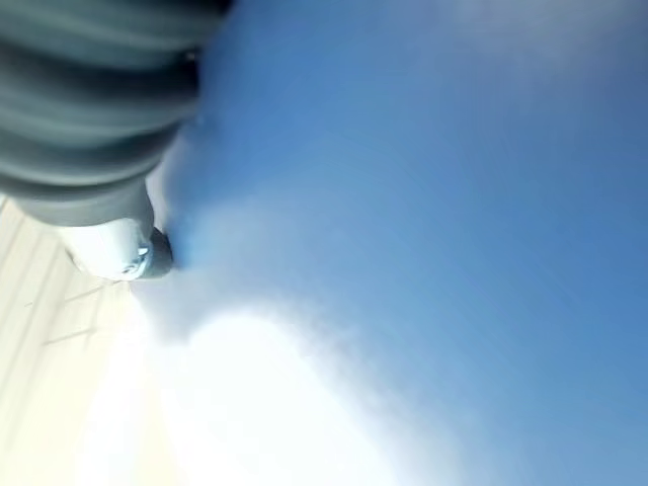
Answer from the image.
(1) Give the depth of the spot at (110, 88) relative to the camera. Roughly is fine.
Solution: Roughly 96mm.
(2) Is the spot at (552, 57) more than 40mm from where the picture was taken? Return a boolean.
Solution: True
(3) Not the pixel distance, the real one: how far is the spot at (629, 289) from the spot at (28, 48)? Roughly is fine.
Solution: Roughly 176mm.
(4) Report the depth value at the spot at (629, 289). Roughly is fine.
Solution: Roughly 88mm.
